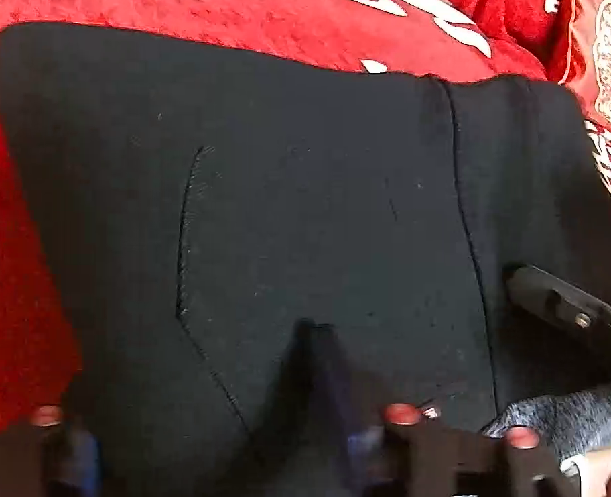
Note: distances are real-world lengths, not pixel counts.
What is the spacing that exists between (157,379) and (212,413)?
0.02 m

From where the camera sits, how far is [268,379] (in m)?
0.12

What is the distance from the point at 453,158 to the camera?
7.10 inches

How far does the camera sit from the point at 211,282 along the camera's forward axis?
119mm

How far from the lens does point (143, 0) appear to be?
0.754ft

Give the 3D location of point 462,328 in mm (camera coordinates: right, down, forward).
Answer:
(69, 35, 169)

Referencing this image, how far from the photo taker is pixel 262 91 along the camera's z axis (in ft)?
0.48

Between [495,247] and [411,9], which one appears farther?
[411,9]

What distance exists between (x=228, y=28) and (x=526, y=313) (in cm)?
25.1

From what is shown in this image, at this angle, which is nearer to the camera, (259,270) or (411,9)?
(259,270)

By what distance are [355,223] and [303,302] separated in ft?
0.12

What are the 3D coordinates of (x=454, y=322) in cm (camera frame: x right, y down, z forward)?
(6.4, 3.2, 16.7)

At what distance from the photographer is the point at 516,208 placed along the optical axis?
7.36 inches

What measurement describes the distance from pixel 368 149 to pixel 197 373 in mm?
106

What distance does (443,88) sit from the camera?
18.7cm

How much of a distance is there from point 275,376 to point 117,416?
0.154 ft

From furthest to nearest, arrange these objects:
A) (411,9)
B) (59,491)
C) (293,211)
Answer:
(411,9)
(293,211)
(59,491)

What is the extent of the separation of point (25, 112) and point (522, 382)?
24.0 cm

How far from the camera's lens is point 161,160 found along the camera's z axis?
119 mm

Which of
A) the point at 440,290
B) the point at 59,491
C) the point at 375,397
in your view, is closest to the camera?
the point at 59,491

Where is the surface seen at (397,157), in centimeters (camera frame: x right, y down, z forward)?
(3.9, -3.7, 16.7)

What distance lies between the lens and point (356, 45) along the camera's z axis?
0.32 meters
